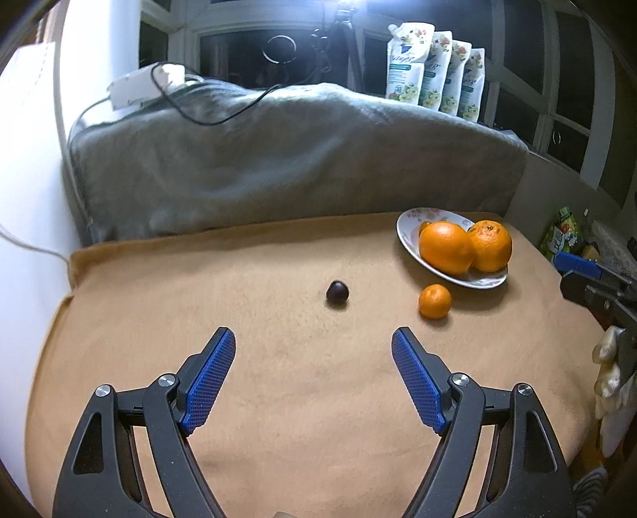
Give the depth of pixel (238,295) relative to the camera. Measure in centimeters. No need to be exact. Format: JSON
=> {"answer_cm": 25}
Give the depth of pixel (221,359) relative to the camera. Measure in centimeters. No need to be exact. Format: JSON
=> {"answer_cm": 10}
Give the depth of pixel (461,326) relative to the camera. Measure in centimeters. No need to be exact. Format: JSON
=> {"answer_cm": 23}
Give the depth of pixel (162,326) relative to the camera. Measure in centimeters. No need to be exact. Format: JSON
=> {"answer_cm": 22}
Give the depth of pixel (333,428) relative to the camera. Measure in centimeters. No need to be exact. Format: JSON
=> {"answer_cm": 16}
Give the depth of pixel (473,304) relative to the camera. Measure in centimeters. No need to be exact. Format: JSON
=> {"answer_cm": 25}
